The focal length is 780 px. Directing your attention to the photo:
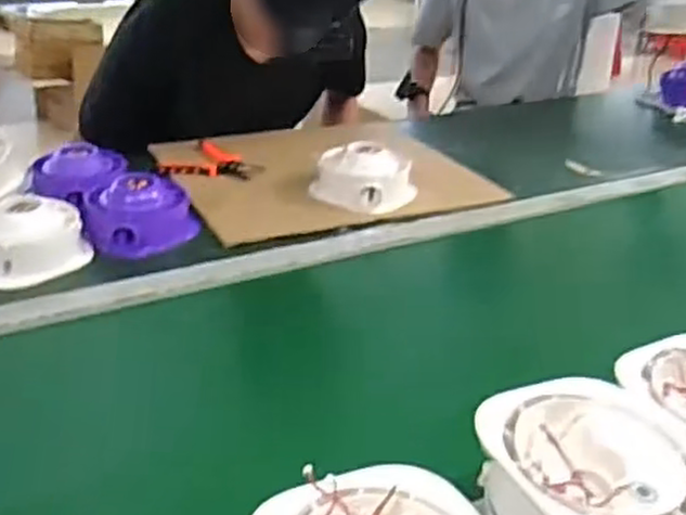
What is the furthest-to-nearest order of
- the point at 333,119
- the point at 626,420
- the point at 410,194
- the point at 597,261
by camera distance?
the point at 597,261 → the point at 333,119 → the point at 410,194 → the point at 626,420

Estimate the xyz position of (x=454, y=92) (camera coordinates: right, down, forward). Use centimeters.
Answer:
(29.1, -43.3, 202.4)

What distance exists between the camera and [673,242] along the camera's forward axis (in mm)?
1897

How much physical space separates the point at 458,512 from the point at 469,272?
164.3 centimetres

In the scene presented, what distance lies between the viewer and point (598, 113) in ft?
6.201

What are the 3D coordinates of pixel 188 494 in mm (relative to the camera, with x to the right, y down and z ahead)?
(-227, 342, 1161)

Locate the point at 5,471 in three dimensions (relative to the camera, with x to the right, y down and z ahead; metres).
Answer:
(-0.414, 0.260, 0.961)

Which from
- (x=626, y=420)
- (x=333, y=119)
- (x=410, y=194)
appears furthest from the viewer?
(x=333, y=119)

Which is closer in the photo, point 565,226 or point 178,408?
point 178,408

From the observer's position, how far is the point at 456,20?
6.364 feet

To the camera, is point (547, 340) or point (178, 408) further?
point (547, 340)

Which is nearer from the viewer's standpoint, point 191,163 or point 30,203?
point 30,203

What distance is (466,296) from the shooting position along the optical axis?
211.9cm

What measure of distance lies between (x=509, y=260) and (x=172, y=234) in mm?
1256

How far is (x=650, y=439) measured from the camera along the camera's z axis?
56.1cm

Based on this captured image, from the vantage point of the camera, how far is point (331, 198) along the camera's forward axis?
3.532 ft

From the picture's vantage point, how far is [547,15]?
6.095ft

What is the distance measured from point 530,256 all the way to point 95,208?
1.336 metres

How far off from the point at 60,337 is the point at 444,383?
2.321ft

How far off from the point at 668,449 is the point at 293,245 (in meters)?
0.525

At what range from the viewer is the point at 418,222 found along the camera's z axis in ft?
3.612

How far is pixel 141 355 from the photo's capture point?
1091 mm

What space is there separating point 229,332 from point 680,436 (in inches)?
30.10
